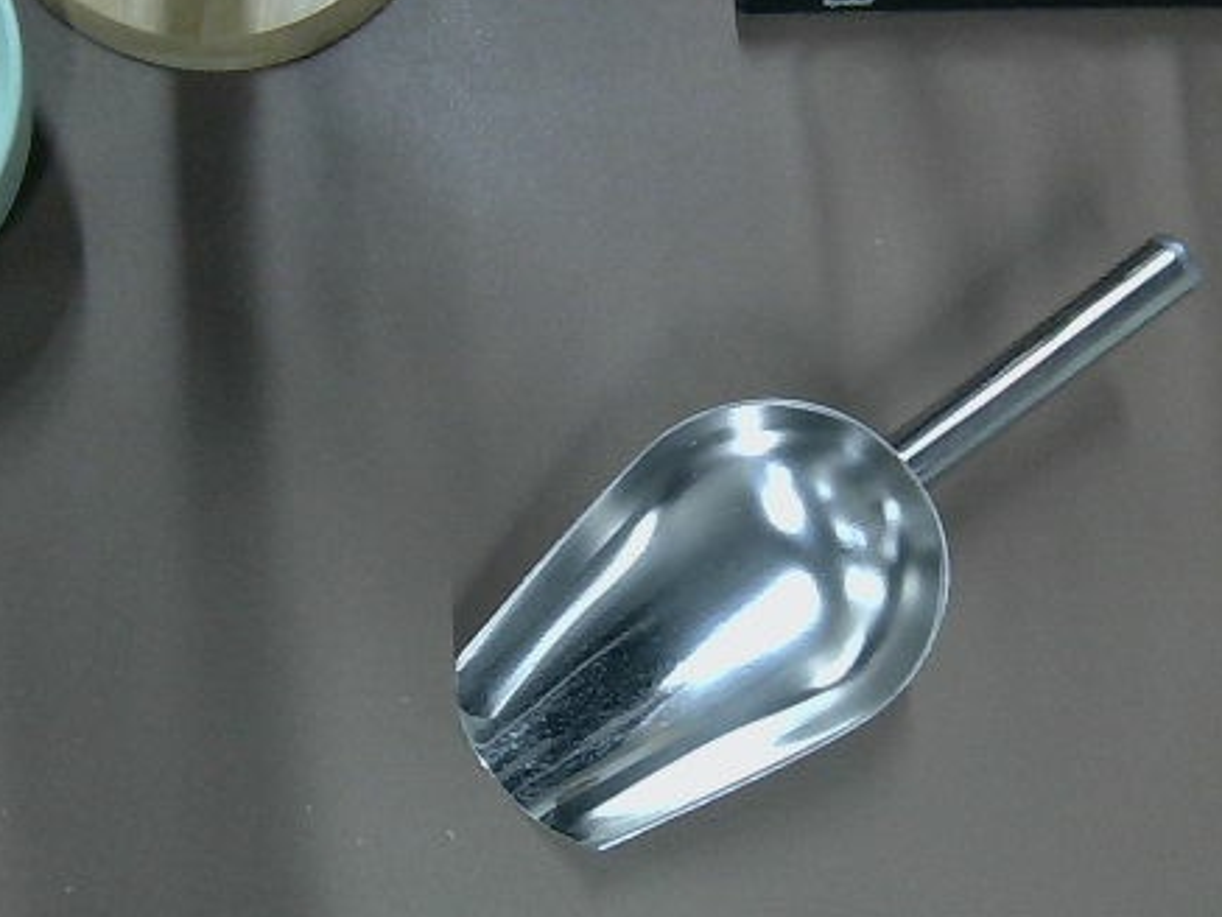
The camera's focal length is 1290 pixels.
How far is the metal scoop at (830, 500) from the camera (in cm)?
36.3
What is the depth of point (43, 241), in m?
0.398
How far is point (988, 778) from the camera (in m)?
0.402
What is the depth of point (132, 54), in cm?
39.9
